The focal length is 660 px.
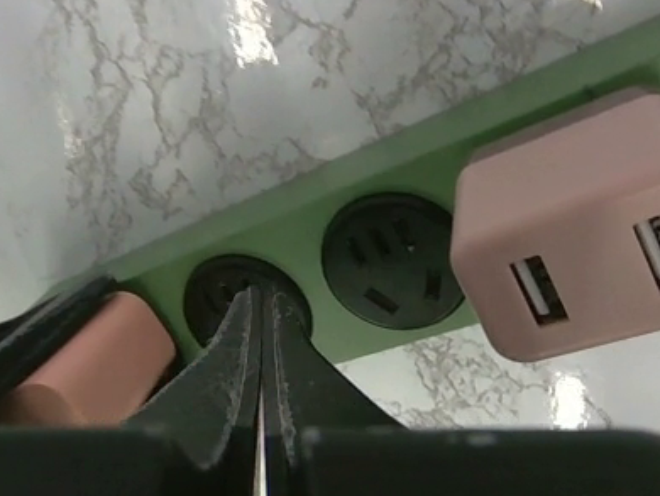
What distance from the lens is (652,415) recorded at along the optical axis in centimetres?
20.2

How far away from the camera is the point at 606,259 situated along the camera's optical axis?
0.373 ft

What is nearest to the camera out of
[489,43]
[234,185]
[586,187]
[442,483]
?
[442,483]

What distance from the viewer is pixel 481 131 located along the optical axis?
144 mm

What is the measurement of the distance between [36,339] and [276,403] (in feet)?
0.313

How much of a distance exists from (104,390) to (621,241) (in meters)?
0.118

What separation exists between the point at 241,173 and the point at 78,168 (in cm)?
5.6

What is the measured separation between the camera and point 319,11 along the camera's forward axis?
16.6 centimetres

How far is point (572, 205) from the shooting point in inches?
4.36

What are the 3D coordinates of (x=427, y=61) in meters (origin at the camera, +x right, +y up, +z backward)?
(0.024, 0.047, -0.167)

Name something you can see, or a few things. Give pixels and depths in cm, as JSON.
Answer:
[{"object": "plug", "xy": [80, 358], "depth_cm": 15.7}, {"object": "pink two-port USB adapter", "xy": [605, 222], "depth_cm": 11.1}, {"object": "strip", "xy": [613, 61], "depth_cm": 14.0}]

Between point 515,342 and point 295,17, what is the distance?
9.8 centimetres

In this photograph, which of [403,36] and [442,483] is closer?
[442,483]

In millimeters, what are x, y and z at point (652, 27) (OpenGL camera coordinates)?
(69, 48, -146)

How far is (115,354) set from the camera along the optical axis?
0.545ft

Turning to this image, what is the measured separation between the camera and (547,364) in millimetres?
202

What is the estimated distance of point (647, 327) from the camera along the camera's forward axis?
4.62 inches

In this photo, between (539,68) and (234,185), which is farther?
(234,185)
